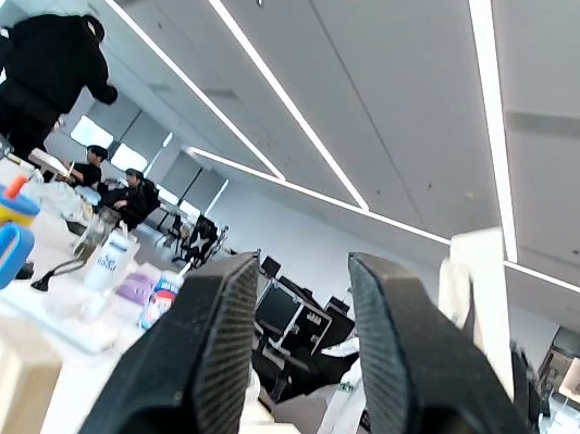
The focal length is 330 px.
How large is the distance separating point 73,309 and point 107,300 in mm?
60

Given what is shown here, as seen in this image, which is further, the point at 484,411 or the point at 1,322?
the point at 1,322

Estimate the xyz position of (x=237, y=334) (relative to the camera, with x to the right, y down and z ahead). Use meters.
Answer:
(-0.012, 0.026, 0.072)

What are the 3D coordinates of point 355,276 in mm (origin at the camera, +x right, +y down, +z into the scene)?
(18, 17, 90)

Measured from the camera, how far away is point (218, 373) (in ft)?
0.203

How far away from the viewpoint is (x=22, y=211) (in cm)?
49.4

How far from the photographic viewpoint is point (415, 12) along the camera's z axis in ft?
6.643

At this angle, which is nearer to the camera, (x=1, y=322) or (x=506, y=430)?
(x=506, y=430)

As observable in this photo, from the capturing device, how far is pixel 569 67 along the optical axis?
1.772m

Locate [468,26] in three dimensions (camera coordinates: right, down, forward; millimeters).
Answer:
(1006, -1068, 1912)

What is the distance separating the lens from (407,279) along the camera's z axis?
0.073m

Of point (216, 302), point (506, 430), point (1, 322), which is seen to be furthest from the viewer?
point (1, 322)

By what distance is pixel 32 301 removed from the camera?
0.629 meters

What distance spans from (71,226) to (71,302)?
34.94 inches

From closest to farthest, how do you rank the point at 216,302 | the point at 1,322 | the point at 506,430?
1. the point at 506,430
2. the point at 216,302
3. the point at 1,322

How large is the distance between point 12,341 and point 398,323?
0.154m

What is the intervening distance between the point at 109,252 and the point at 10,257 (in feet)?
1.631

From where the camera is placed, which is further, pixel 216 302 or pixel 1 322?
pixel 1 322

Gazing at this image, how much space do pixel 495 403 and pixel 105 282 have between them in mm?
1064

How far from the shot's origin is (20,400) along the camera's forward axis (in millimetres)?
122

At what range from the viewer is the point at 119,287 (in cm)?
101.0

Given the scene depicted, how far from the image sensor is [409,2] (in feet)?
6.532

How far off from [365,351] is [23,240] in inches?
21.76
